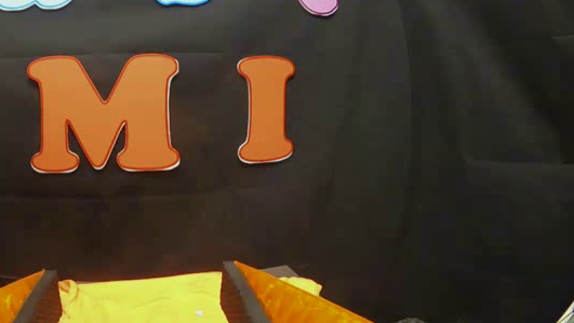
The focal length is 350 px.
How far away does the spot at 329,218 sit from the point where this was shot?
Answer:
The camera sees the spot at 329,218 at a depth of 1123 mm.
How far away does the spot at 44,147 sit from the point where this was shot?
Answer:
The camera sees the spot at 44,147 at a depth of 708 mm.
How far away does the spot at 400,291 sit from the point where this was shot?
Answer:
The camera sees the spot at 400,291 at a depth of 1256 mm.
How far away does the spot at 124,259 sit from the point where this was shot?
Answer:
The camera sees the spot at 124,259 at a depth of 847 mm.
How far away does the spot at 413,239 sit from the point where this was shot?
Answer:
The camera sees the spot at 413,239 at a depth of 1241 mm.
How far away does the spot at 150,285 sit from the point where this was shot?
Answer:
The camera sees the spot at 150,285 at a depth of 467 mm.
